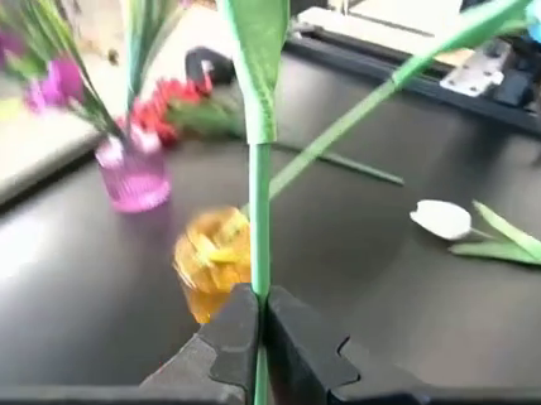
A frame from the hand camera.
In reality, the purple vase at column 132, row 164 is 2.8 inches wide.
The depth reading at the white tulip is 17.5 inches.
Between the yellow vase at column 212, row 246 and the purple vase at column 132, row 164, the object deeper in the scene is the purple vase.
